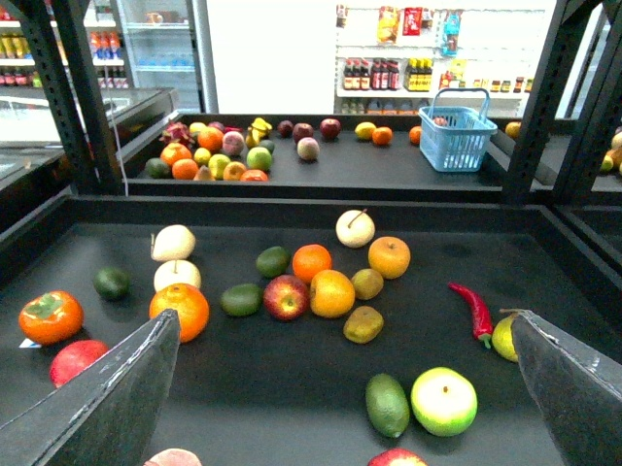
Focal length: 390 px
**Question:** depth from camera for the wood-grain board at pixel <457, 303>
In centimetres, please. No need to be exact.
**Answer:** not visible

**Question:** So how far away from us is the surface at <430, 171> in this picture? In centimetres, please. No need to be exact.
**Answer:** 137 cm

